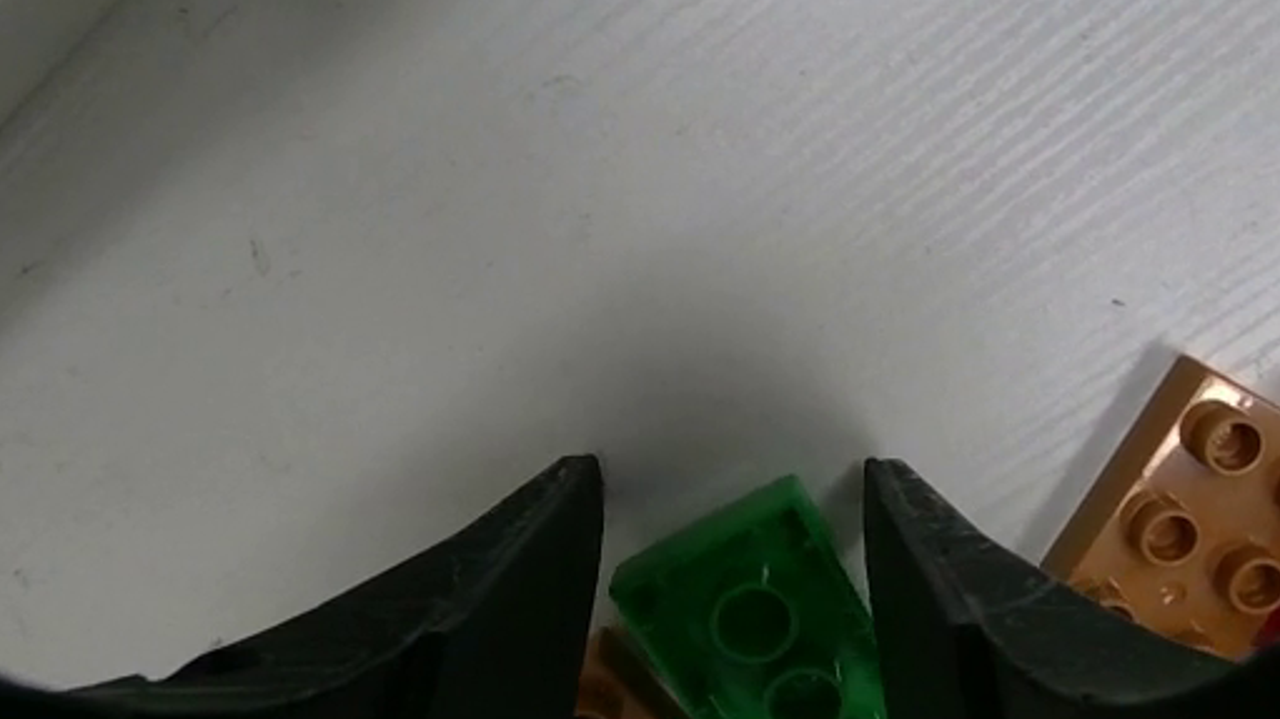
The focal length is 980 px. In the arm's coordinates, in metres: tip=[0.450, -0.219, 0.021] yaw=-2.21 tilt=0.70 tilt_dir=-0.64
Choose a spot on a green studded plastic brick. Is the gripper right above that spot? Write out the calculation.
Green studded plastic brick: at (745, 612)
Going straight down, the gripper lands at: (728, 472)
Offset right in the picture ≈ 0.003 m
Offset up in the picture ≈ -0.018 m
Picture right, in the arm's axes = (cos(yaw), sin(yaw)) = (cos(-2.21), sin(-2.21)) = (-0.597, -0.803)
Picture up, in the arm's axes = (-sin(yaw), cos(yaw)) = (0.803, -0.597)
Move = offset right · picture right + offset up · picture up = 0.003 · (-0.597, -0.803) + (-0.018) · (0.803, -0.597) = (-0.016, 0.008) m
New position = tip + move = (0.450, -0.219) + (-0.016, 0.008) = (0.434, -0.211) m
Length of the move = √((-0.016)² + 0.008²) = 0.018 m
Lined up (within 0.02 m)? 0.018 < 0.02, so yes
